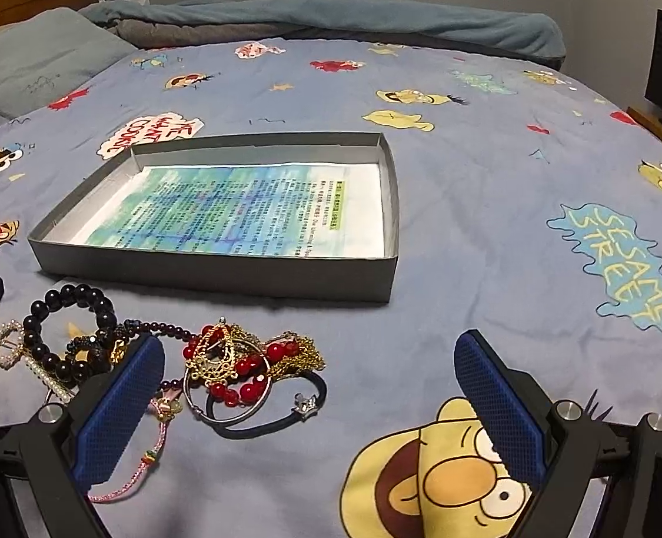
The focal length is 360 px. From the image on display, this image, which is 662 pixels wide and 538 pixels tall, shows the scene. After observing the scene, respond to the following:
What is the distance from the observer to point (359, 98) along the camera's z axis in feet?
1.784

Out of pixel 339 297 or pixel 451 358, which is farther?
pixel 339 297

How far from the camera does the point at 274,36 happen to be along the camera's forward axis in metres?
1.020

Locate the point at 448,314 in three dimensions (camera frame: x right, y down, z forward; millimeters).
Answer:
(73, 28, 215)

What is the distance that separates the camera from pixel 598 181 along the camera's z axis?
35.1 cm

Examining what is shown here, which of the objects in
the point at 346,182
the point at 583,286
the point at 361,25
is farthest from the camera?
the point at 361,25

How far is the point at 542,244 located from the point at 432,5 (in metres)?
1.141

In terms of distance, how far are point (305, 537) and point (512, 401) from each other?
119 mm

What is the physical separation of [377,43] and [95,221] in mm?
1026

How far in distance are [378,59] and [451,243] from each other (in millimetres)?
724

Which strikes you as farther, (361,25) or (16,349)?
(361,25)

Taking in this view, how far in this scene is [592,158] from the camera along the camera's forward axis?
40.2 centimetres

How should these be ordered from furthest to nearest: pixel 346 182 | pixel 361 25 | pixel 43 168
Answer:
pixel 361 25 > pixel 43 168 > pixel 346 182

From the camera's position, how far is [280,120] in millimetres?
470

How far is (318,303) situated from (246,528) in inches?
5.43

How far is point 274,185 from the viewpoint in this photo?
336 mm

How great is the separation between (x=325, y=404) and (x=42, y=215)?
37.3cm

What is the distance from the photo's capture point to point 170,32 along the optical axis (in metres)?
0.984

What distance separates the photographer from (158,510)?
0.438ft

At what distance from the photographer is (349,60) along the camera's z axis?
30.65 inches

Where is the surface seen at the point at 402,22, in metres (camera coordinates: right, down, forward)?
(0.250, -0.798, 0.970)

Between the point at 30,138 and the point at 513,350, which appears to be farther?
the point at 30,138

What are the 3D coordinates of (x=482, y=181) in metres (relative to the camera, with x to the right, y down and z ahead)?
(0.156, -0.087, 0.341)
